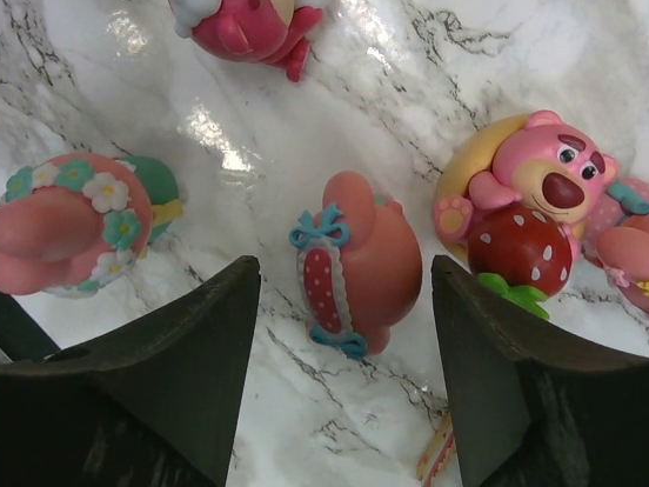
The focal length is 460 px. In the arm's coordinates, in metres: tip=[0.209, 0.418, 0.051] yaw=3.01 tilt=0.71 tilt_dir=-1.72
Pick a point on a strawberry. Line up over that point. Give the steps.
Strawberry: pixel (521, 247)
Spot straight below the gripper: (344, 268)
Gap right in the picture ~ 0.051 m
Gap up in the picture ~ 0.011 m
Picture right, in the arm's axes = (cos(yaw), sin(yaw)) = (cos(3.01), sin(3.01)) = (-0.991, 0.131)
Picture up, in the arm's axes = (-sin(yaw), cos(yaw)) = (-0.131, -0.991)
Move = gap right * picture right + gap up * picture up = 0.051 * (-0.991, 0.131) + 0.011 * (-0.131, -0.991) = (-0.052, -0.004) m
New position = tip + move = (0.209, 0.418) + (-0.052, -0.004) = (0.157, 0.414) m
Length of the move = sqrt((-0.052)**2 + (-0.004)**2) = 0.052 m
Lined up to begin with (within 0.02 m)? 0.052 >= 0.02, so no
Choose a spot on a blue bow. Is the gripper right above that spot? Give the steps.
Blue bow: pixel (334, 227)
Spot straight below the gripper: (344, 268)
Gap right in the picture ~ -0.002 m
Gap up in the picture ~ 0.018 m
Picture right, in the arm's axes = (cos(yaw), sin(yaw)) = (cos(3.01), sin(3.01)) = (-0.991, 0.131)
Picture up, in the arm's axes = (-sin(yaw), cos(yaw)) = (-0.131, -0.991)
Move = gap right * picture right + gap up * picture up = -0.002 * (-0.991, 0.131) + 0.018 * (-0.131, -0.991) = (0.000, -0.018) m
New position = tip + move = (0.209, 0.418) + (0.000, -0.018) = (0.209, 0.400) m
Length of the move = sqrt(0.000**2 + (-0.018)**2) = 0.018 m
Lined up (within 0.02 m)? 0.018 < 0.02, so yes
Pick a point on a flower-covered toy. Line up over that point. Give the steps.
Flower-covered toy: pixel (66, 222)
Spot straight below the gripper: (344, 268)
Gap right in the picture ~ -0.069 m
Gap up in the picture ~ 0.022 m
Picture right, in the arm's axes = (cos(yaw), sin(yaw)) = (cos(3.01), sin(3.01)) = (-0.991, 0.131)
Picture up, in the arm's axes = (-sin(yaw), cos(yaw)) = (-0.131, -0.991)
Move = gap right * picture right + gap up * picture up = -0.069 * (-0.991, 0.131) + 0.022 * (-0.131, -0.991) = (0.065, -0.031) m
New position = tip + move = (0.209, 0.418) + (0.065, -0.031) = (0.274, 0.387) m
Length of the move = sqrt(0.065**2 + (-0.031)**2) = 0.072 m
Lined up to begin with (within 0.02 m)? 0.072 >= 0.02, so no
